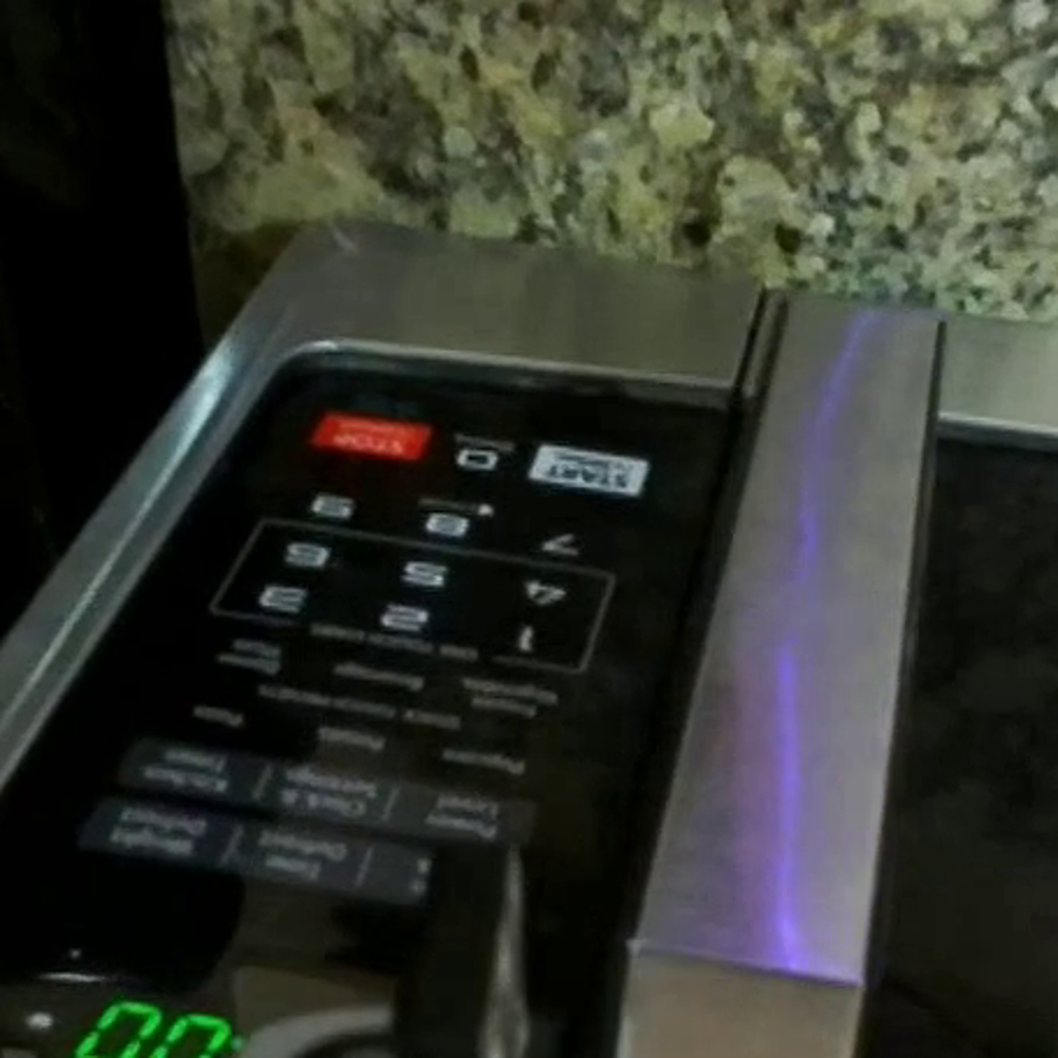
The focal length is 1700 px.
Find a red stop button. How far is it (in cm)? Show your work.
Position in the image: (367, 441)
Endpoints: (313, 429), (430, 445)
Apparent span = sqrt((430 - 313)**2 + (445 - 429)**2) = 118 px
True span ~ 2.1 cm
Distance from the camera = focal length * true span / apparent span = 1700 * 2.1 / 118 = 30.3 cm
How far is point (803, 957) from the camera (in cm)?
17.1
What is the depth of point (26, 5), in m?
0.34
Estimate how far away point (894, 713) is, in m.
0.20
